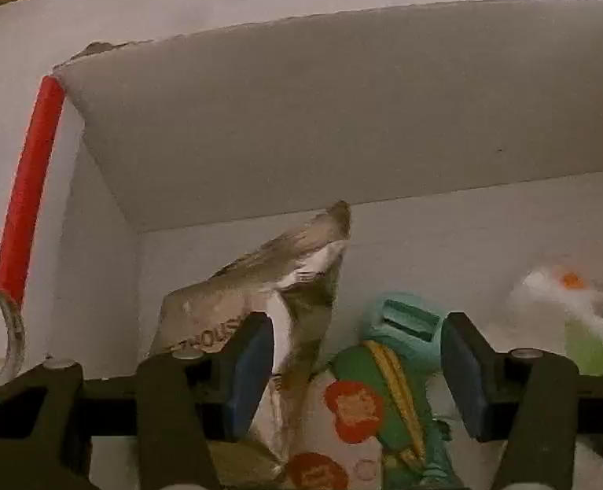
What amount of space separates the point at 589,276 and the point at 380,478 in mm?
141

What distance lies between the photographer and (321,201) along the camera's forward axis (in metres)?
0.278

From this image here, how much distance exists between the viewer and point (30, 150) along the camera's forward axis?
18.1cm

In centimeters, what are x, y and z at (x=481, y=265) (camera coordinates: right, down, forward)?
(8.1, 1.0, 26.0)

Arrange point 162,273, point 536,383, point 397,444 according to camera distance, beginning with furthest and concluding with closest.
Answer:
point 162,273 > point 397,444 > point 536,383

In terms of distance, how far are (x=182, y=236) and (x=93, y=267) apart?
69 millimetres

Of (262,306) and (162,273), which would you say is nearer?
(262,306)

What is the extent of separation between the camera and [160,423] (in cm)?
8.4

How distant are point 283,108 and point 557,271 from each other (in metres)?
0.123

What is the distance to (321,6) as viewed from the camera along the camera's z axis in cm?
37.2

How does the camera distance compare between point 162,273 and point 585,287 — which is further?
point 162,273

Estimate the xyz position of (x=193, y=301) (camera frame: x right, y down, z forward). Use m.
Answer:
(-0.039, 0.021, 0.209)

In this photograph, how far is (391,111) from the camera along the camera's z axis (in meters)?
0.234

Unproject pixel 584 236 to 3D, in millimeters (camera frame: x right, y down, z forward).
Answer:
(135, -2, 260)

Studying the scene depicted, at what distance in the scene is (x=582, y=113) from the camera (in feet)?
0.781

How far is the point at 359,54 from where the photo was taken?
0.691ft

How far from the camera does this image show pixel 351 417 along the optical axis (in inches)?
7.46

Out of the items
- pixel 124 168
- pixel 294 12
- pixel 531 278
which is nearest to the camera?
pixel 531 278

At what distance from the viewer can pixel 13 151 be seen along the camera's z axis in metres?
0.332

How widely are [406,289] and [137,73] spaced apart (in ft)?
0.475

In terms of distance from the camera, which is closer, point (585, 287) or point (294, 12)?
point (585, 287)

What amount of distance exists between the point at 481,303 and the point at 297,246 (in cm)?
9.2

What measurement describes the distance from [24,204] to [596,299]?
0.194 metres
